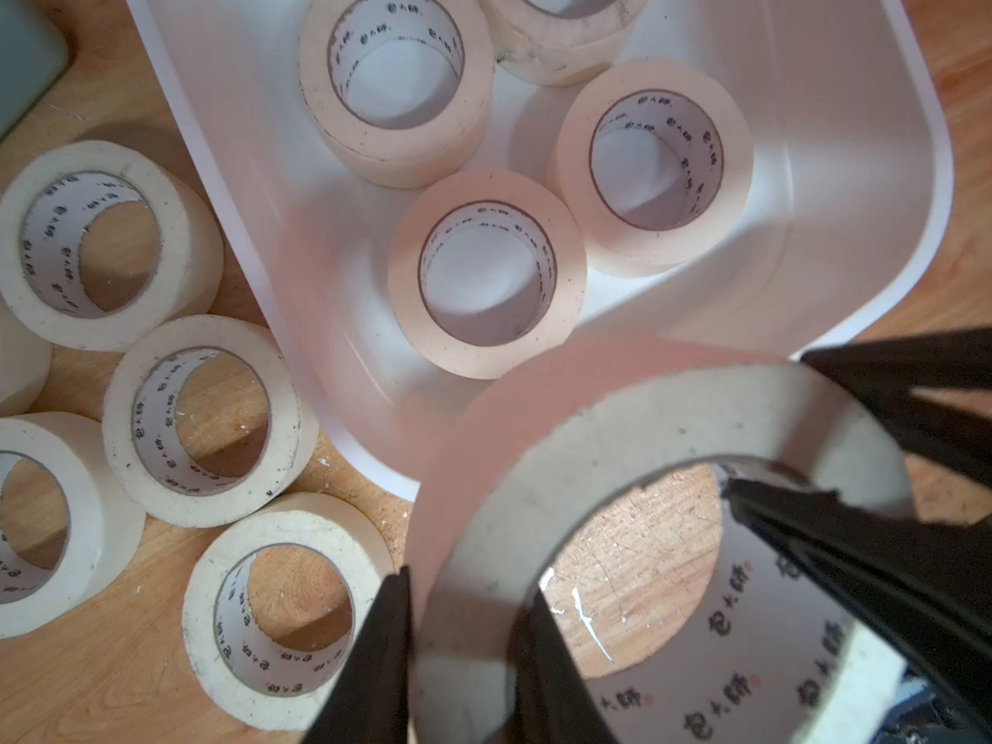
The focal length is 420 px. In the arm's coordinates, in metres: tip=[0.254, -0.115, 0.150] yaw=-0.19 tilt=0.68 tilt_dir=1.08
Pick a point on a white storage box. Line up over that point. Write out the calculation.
White storage box: at (860, 162)
Going straight down, the gripper lands at: (455, 596)
Offset right in the picture: about 0.230 m
Offset up in the picture: about 0.166 m
Picture right, in the arm's axes = (cos(yaw), sin(yaw)) = (cos(-0.19), sin(-0.19)) = (0.982, -0.189)
Picture up, in the arm's axes = (-sin(yaw), cos(yaw)) = (0.189, 0.982)
Move = offset right * picture right + offset up * picture up = 0.230 * (0.982, -0.189) + 0.166 * (0.189, 0.982) = (0.257, 0.120) m
Goal = tip + move = (0.254, -0.115) + (0.257, 0.120) = (0.511, 0.005) m
Length of the move = sqrt(0.257^2 + 0.120^2) = 0.284 m
Already lined up (within 0.02 m)? 0.284 >= 0.02, so no
